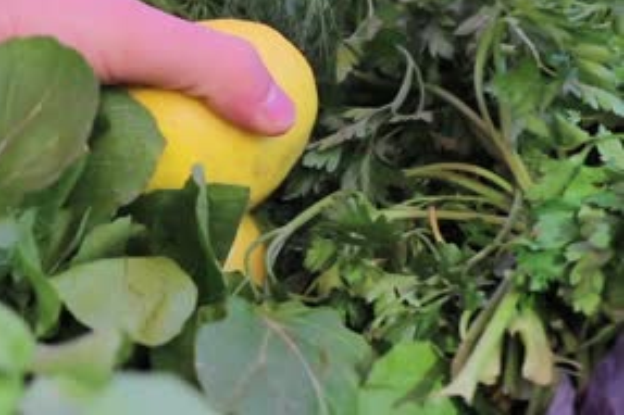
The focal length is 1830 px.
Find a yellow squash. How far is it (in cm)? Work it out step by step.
Location: (231, 140)
Edges: (179, 187), (292, 44)
Size in the image = √((292 − 179)² + (187 − 44)²) = 182 px
Actual size ≈ 6.3 cm
Distance = focal length × actual size / size in the image = 1830 × 6.3 / 182 = 63.3 cm
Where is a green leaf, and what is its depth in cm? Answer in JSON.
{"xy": [9, 127], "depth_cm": 57.4}
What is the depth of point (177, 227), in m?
0.603
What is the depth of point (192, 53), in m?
0.616
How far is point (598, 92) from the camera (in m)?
0.617
